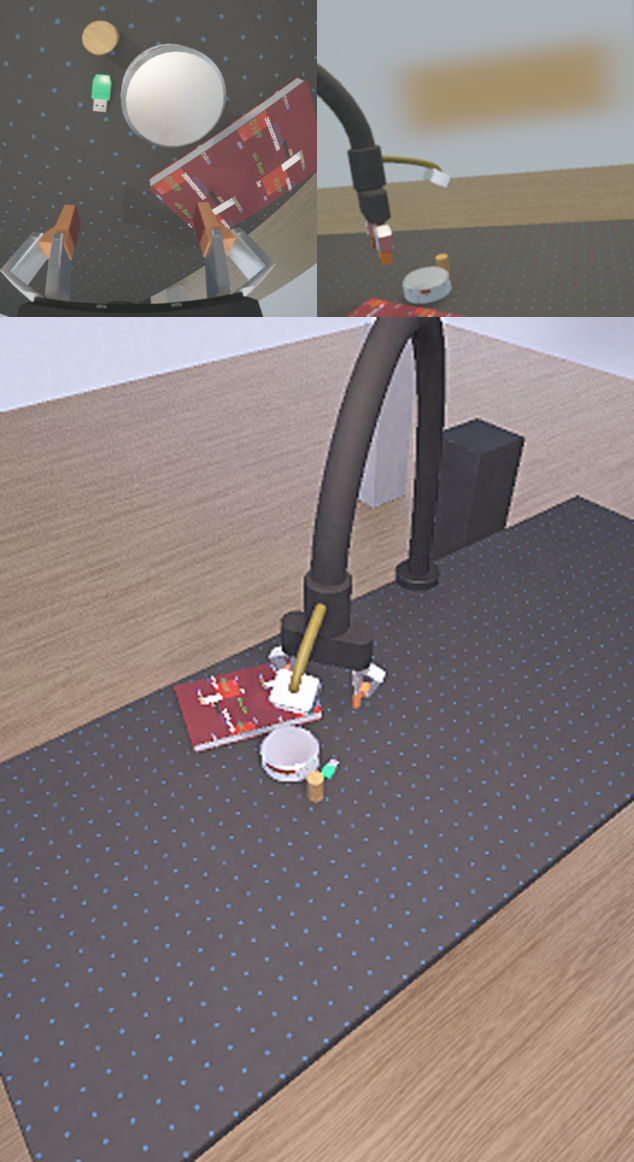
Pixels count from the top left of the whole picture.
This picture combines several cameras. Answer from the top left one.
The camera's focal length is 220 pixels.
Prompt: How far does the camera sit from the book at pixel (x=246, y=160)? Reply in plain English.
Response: Maybe 228 mm.

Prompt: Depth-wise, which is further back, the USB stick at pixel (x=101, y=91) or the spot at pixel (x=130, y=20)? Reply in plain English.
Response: Probably the USB stick at pixel (x=101, y=91).

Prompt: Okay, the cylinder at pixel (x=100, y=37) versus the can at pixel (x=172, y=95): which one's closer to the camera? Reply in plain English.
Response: I'd say the cylinder.

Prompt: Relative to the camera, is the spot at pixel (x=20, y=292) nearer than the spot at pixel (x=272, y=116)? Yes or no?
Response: no

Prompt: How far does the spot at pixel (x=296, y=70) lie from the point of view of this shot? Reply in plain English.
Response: 192 mm, roughly.

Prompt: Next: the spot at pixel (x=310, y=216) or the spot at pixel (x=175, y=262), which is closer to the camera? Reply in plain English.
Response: Going with the spot at pixel (x=175, y=262).

